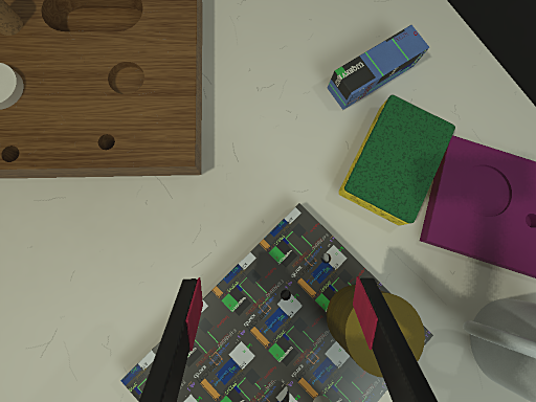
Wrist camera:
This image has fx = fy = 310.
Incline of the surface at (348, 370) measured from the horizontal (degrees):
0
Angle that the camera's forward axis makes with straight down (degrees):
10
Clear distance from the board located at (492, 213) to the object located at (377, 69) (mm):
79
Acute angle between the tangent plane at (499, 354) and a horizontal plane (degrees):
90
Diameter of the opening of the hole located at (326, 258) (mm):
9
